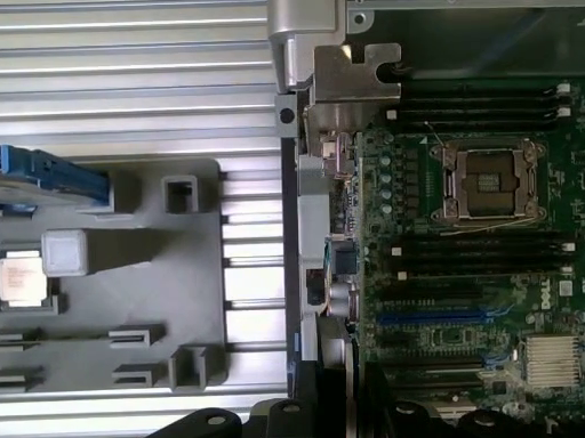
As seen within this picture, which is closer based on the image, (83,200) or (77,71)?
(83,200)

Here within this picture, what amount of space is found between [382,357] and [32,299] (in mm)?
312

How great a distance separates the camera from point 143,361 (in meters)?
0.409

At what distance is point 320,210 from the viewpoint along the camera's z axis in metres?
0.243

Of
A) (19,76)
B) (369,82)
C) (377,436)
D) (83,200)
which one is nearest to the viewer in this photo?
(377,436)

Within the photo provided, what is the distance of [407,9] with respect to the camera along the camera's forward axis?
0.247 meters

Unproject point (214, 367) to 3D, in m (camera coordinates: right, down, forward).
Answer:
(-0.069, 0.132, 0.395)

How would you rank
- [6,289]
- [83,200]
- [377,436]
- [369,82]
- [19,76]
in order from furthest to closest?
[19,76] → [6,289] → [83,200] → [369,82] → [377,436]

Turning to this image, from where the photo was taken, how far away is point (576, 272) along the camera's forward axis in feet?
1.268

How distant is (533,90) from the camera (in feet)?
1.269

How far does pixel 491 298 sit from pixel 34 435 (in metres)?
0.439

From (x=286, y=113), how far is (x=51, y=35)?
29.0 cm

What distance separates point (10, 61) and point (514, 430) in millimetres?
490

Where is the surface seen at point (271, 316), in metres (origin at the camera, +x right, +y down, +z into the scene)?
(-0.019, 0.090, 0.413)

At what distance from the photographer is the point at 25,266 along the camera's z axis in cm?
39.9

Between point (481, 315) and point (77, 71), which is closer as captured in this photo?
point (481, 315)

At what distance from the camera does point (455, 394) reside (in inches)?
15.13

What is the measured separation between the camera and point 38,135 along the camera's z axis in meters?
0.423

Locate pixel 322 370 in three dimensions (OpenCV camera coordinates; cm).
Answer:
(1.0, 5.1, 15.0)

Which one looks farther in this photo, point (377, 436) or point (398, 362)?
point (398, 362)

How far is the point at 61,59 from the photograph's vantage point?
1.392ft

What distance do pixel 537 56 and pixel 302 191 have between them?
0.773ft

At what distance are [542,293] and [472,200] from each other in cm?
10.5
